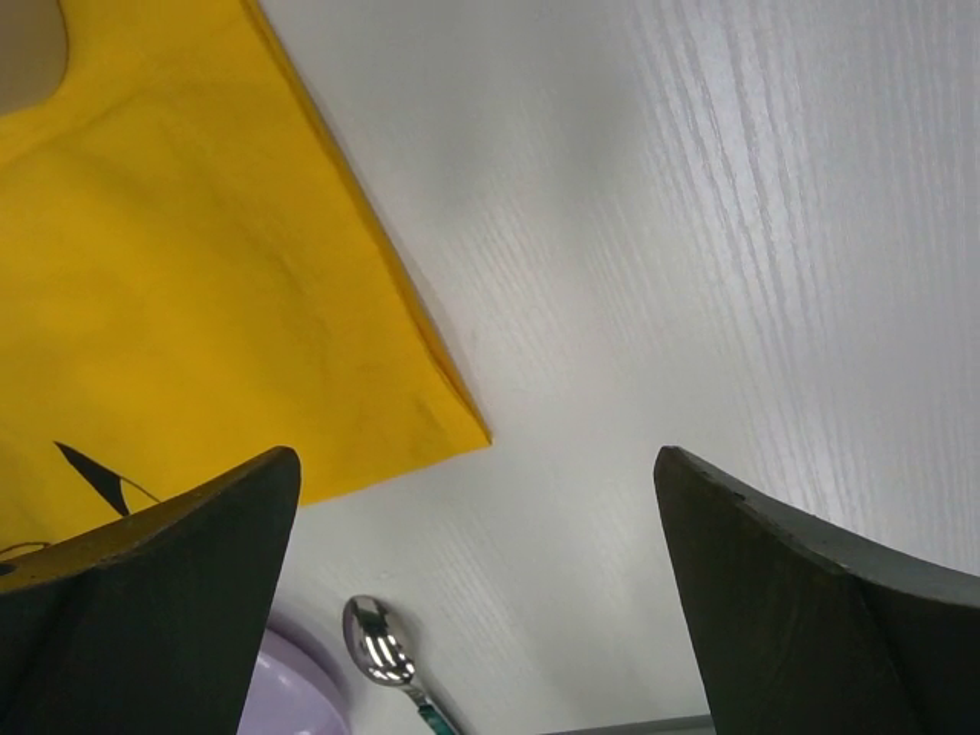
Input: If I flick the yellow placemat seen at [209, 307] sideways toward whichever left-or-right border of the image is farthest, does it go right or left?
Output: right
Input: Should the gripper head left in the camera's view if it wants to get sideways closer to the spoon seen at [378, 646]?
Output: yes
